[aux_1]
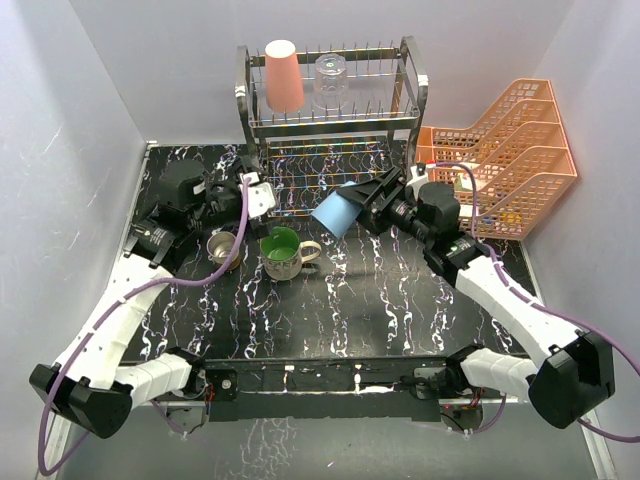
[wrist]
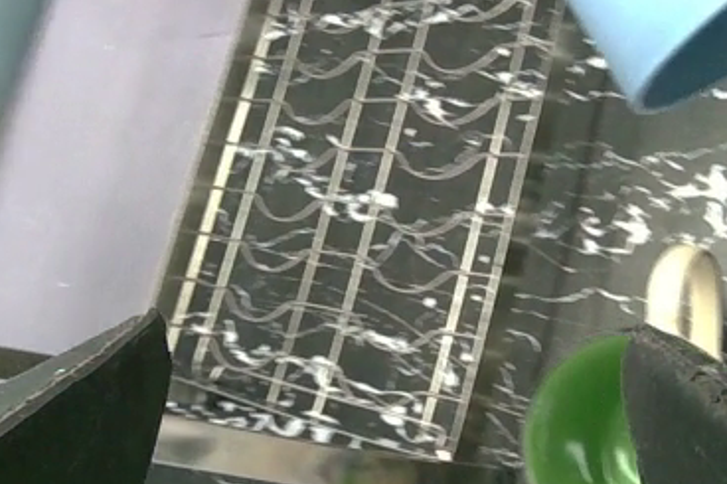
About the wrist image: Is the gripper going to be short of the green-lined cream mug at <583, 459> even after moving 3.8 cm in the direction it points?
yes
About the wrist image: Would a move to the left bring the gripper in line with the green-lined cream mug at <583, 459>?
no
